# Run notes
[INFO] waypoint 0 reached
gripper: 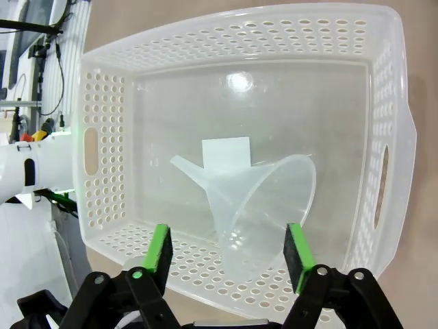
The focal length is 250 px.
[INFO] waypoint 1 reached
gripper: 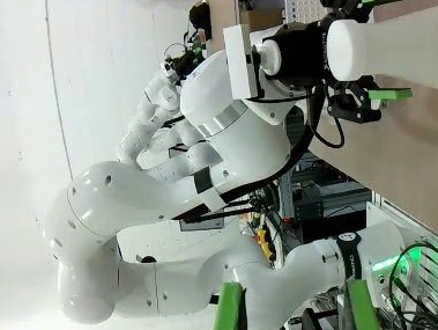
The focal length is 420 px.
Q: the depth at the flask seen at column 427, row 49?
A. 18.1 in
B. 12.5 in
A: B
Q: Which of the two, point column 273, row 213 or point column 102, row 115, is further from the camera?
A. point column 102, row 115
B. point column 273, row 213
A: A
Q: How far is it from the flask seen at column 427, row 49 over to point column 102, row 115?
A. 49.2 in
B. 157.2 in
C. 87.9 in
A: B
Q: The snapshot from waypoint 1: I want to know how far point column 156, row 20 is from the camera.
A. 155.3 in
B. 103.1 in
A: A
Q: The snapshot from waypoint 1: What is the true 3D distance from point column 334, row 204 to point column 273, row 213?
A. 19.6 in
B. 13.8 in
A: B
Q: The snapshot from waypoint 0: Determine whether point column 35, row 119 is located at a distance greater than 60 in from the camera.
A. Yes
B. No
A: B
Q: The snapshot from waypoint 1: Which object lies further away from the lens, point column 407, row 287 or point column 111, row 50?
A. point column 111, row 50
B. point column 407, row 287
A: A
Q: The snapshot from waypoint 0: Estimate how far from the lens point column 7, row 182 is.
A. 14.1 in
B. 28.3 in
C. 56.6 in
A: A
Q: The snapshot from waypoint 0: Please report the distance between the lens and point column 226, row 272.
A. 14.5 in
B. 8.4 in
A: B
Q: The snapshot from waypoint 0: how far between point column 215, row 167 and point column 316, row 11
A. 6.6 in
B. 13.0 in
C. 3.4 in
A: A
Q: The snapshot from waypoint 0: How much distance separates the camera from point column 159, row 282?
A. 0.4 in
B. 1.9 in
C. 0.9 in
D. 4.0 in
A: D
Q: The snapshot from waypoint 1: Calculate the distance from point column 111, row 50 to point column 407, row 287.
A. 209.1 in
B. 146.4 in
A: B
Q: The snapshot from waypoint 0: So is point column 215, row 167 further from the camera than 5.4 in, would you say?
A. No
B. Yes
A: B
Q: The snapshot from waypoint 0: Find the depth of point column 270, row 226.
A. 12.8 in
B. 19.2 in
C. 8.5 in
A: C
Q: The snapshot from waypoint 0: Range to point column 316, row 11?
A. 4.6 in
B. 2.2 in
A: A
